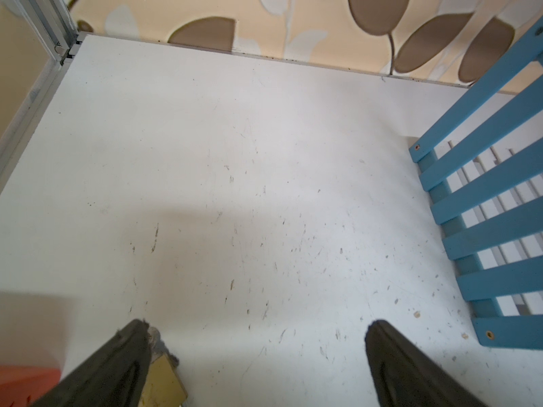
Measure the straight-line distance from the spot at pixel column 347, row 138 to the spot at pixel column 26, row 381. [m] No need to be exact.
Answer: Roughly 0.33 metres.
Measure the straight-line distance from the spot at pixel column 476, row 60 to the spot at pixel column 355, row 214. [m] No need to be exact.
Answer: Roughly 0.38 metres.
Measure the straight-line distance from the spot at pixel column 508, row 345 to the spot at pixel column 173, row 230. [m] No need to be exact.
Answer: Roughly 0.29 metres.
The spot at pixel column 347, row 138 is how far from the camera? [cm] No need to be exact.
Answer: Roughly 29 centimetres.
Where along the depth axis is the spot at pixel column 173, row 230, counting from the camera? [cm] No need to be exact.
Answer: Roughly 20 centimetres.
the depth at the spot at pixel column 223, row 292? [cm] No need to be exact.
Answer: Roughly 19 centimetres.
